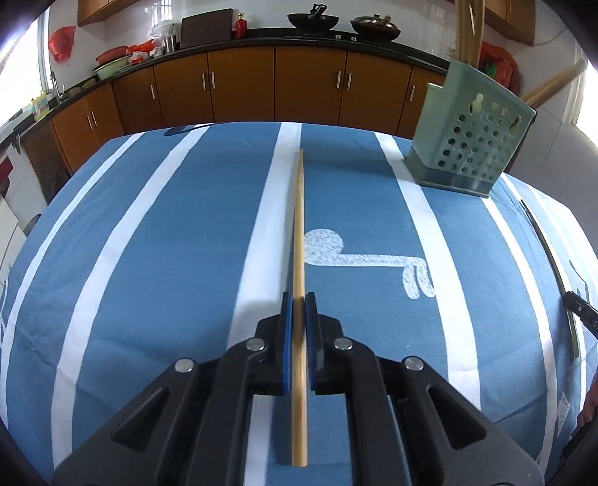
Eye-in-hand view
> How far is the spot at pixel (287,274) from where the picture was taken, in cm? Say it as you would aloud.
Fourteen centimetres.
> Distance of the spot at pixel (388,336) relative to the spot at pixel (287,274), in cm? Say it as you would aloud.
Seven centimetres.
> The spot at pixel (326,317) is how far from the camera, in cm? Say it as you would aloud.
Ten centimetres.
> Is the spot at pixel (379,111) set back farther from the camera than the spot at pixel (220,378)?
Yes.
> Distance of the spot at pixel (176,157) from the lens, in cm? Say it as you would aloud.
Twenty-three centimetres.
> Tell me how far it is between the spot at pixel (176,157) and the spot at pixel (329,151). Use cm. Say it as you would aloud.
Eighteen centimetres.
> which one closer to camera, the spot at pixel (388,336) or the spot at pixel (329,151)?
The spot at pixel (388,336).
